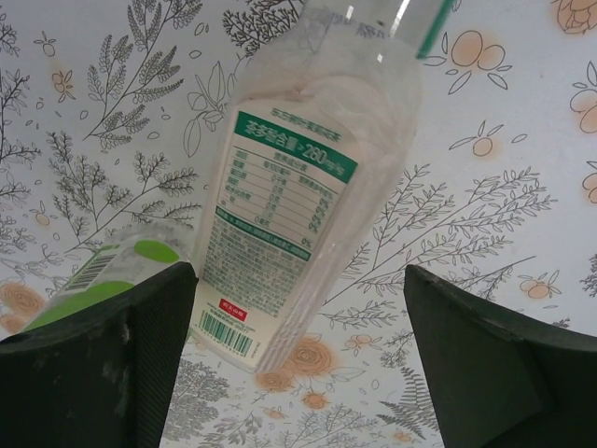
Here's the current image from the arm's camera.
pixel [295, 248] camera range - 124 mm
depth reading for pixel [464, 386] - 93 mm
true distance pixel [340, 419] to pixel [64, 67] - 306 mm
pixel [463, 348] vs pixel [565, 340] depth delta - 26 mm
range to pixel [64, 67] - 172 mm
